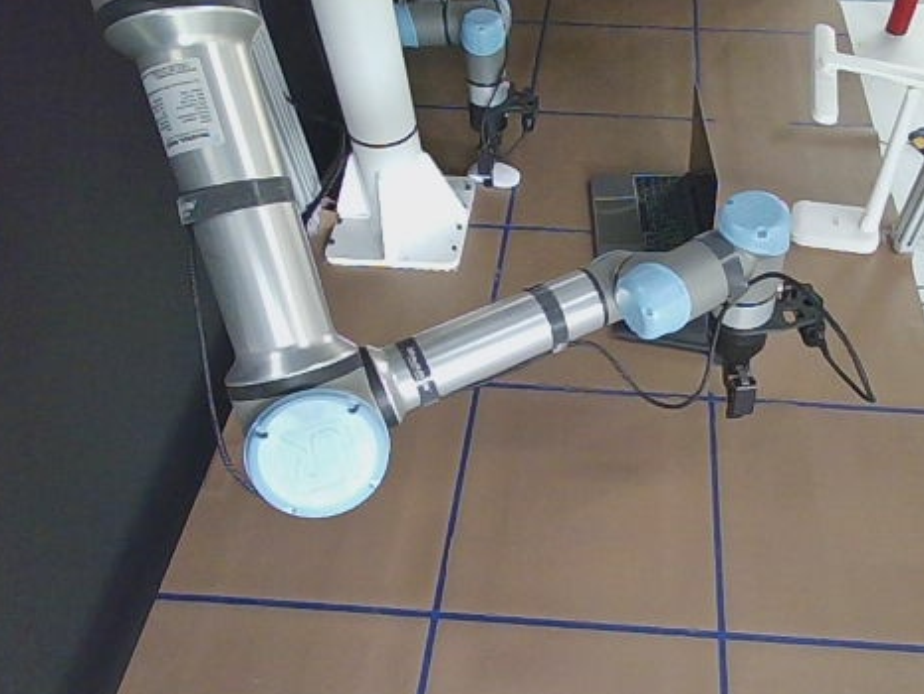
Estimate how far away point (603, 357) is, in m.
1.29
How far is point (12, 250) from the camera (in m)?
0.82
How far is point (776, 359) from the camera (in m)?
1.29
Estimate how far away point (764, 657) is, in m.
0.99
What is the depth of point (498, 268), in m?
1.41
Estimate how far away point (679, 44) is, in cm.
188.9
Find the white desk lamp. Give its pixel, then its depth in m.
(817, 227), 1.450 m
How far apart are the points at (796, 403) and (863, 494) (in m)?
0.19
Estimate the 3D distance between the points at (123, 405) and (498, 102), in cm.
82.6
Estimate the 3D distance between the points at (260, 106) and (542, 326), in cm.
35.7
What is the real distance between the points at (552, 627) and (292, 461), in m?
0.52
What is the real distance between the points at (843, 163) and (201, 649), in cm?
153.5
